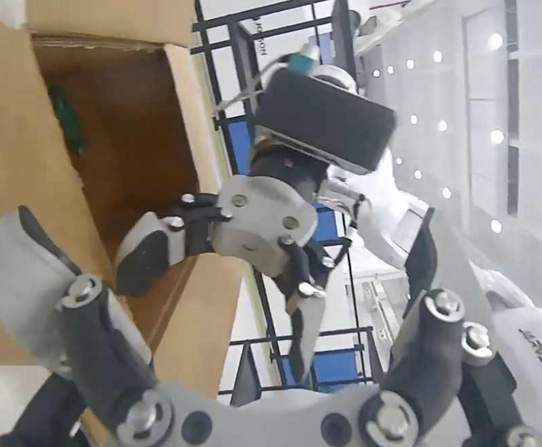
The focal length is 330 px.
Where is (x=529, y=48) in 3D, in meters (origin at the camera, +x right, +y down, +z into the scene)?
(3.455, -2.326, 4.021)

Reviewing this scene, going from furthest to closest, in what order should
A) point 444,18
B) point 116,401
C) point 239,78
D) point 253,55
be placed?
point 444,18
point 253,55
point 239,78
point 116,401

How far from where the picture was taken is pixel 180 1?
14.08 inches

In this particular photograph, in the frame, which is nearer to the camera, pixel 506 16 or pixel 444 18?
pixel 506 16

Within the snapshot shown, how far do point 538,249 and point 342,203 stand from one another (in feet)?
18.553

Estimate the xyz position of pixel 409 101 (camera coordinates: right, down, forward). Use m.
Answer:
(2.729, -2.389, 6.222)

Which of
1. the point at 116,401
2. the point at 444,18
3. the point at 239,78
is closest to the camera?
the point at 116,401

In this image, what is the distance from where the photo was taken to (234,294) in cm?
47.0

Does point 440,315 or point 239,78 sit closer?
point 440,315

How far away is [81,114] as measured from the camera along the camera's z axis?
1.329 feet

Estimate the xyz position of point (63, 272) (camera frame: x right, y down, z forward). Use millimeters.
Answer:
(-50, 12, 78)

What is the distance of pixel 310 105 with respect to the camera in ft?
0.490

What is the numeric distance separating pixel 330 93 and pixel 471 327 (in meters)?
0.112

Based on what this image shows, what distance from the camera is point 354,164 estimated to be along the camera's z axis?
0.500 feet

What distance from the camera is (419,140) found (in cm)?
621.0

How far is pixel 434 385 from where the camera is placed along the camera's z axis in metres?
0.064

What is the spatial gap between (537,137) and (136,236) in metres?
5.579

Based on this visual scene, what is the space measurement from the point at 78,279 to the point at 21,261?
14mm

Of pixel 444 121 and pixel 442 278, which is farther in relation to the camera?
pixel 444 121

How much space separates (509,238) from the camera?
4917mm

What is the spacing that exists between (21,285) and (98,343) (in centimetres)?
2.5

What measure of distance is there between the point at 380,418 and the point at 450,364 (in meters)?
0.021

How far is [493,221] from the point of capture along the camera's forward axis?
201.94 inches
